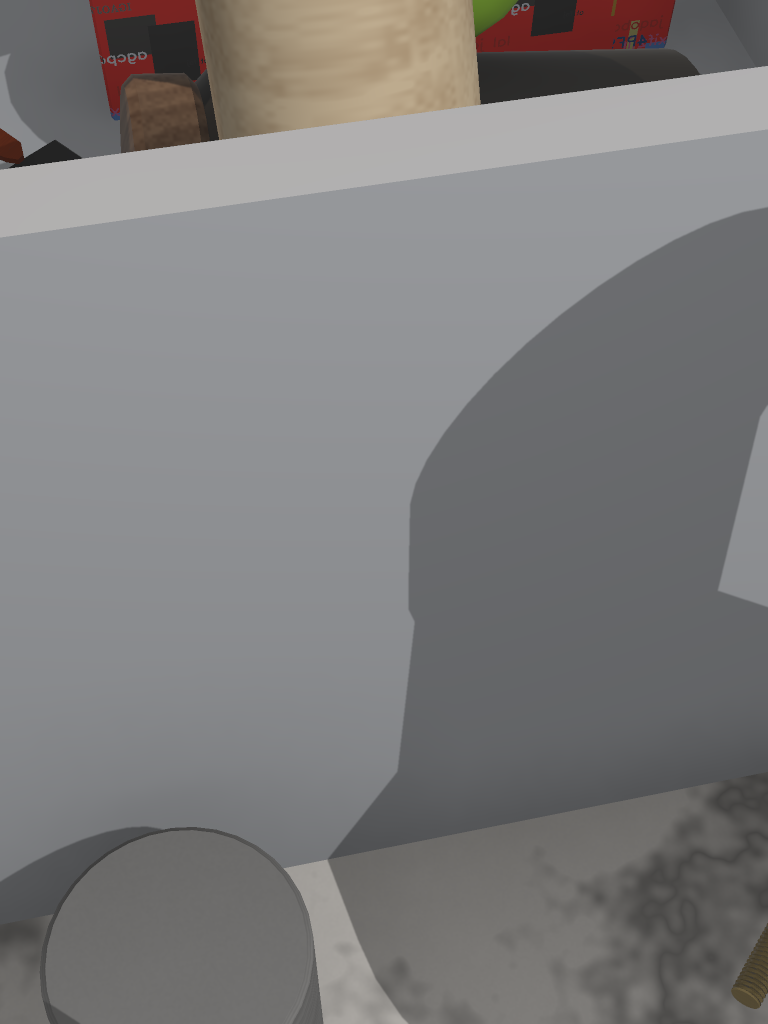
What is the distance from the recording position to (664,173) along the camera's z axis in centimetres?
15.9

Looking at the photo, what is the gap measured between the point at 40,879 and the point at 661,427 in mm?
148

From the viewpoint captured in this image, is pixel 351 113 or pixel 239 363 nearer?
pixel 239 363

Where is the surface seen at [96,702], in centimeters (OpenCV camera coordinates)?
(-4.5, 3.0, 22.1)

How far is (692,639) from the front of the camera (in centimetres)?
24.5

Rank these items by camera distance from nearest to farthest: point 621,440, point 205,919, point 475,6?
point 621,440 < point 205,919 < point 475,6

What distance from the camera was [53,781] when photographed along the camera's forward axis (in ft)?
0.780

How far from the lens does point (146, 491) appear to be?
183mm

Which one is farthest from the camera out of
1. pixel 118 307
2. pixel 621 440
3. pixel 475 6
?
pixel 475 6

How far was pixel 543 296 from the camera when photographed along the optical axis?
0.170 meters

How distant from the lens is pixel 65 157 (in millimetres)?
381

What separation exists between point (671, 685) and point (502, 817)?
0.168 ft

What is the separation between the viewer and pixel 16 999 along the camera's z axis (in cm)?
26.9

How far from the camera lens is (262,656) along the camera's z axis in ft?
0.723

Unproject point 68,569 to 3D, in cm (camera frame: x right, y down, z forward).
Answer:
(-4.3, 0.8, 19.3)

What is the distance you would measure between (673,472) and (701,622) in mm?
45

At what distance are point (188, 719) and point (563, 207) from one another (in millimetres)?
111

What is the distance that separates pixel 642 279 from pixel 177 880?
0.126 meters

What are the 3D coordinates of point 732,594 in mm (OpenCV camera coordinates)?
(58, 14, 236)

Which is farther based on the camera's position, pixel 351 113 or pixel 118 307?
pixel 351 113

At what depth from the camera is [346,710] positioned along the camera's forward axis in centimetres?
23.9

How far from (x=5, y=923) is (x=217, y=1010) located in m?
0.074
